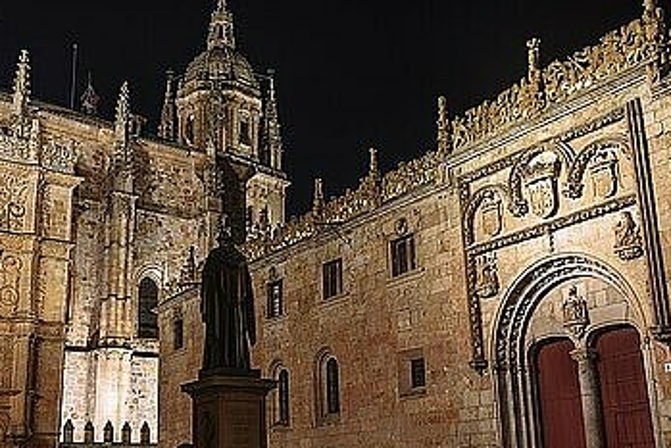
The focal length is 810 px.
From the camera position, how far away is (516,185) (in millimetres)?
16776

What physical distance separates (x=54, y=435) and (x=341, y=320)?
1352 cm

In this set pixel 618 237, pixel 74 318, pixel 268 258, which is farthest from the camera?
pixel 74 318

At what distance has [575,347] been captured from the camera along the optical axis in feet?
51.9

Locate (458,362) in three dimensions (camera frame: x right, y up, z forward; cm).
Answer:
(262, -297, 1748)

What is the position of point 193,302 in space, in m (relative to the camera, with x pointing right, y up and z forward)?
(-4.75, -2.63, 26.79)

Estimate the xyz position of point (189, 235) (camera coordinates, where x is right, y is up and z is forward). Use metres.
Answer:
(-7.28, -0.58, 40.12)

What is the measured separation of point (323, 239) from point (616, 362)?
8.91 meters

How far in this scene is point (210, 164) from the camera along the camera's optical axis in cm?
4194

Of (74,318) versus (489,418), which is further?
(74,318)

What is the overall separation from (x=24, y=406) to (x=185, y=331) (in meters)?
6.60

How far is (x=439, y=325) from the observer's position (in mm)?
18053

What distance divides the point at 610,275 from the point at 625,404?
2406mm

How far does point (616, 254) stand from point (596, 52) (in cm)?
395

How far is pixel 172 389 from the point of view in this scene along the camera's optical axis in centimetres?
2729

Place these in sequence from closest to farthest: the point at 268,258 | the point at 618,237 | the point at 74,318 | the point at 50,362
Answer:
the point at 618,237 < the point at 268,258 < the point at 50,362 < the point at 74,318

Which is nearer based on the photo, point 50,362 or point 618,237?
point 618,237

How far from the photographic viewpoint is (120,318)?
34685 millimetres

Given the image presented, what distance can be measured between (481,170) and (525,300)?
9.66 ft

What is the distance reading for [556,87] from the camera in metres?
16.4

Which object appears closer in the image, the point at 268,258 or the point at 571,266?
the point at 571,266

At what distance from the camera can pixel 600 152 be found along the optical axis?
50.1 feet

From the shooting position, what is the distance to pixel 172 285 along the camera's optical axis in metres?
29.2
